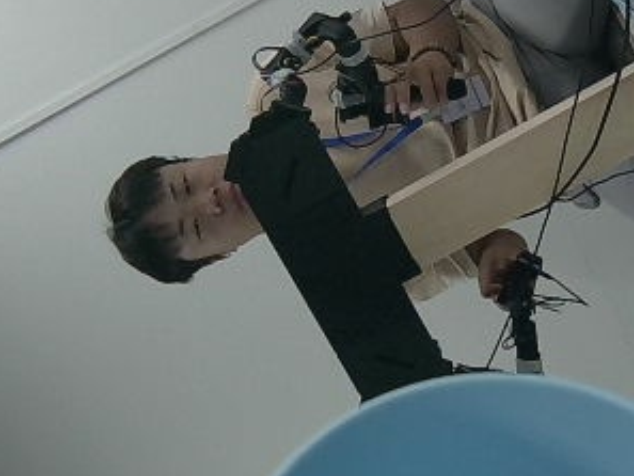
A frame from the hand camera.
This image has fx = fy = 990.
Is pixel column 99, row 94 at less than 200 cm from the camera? No.
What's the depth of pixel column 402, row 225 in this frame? It's about 123.9 cm away.
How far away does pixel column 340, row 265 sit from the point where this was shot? Estimated at 124.6 cm.
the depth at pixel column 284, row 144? Maybe 123.2 cm.
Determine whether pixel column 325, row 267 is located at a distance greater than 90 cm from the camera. Yes.
